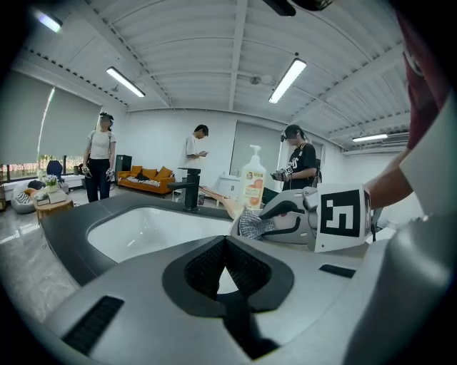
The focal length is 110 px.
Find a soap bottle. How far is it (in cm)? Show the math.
Position in the image: (253, 172)
Edges: (241, 175), (264, 178)
Apparent size = √((264 - 241)² + (178 - 175)²) = 23 px
Real size ≈ 8.9 cm
Depth = focal length × real size / apparent size = 110 × 8.9 / 23 = 42.6 cm
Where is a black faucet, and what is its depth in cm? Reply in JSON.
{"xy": [191, 184], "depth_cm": 41.3}
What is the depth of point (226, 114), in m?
2.96
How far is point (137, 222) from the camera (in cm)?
33.3
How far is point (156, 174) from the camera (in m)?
3.01
